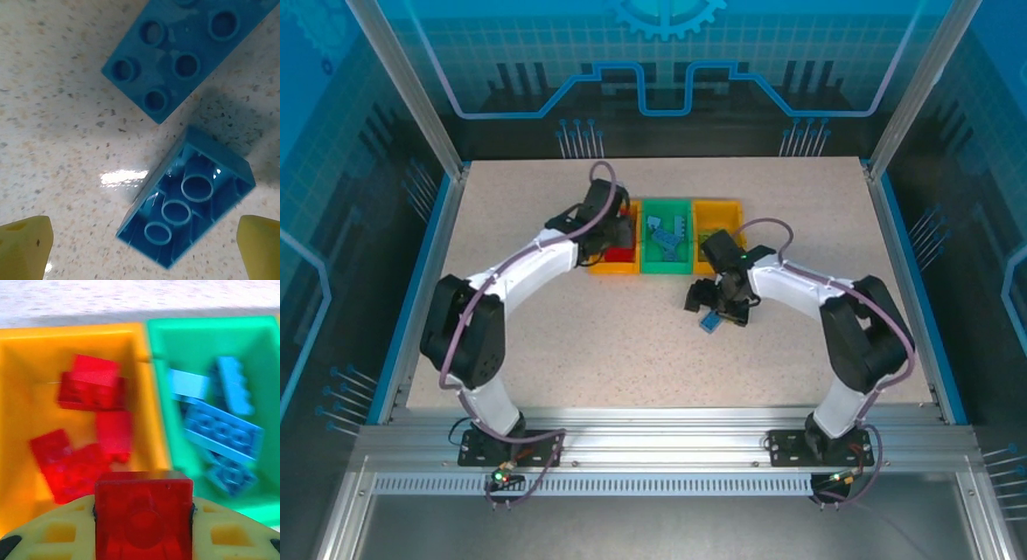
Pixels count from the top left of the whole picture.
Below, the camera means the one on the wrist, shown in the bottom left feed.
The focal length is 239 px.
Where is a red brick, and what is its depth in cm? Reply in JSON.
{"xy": [143, 513], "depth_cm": 6.9}
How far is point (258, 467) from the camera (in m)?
0.243
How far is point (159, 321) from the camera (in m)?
0.192
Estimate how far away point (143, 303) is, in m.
0.294
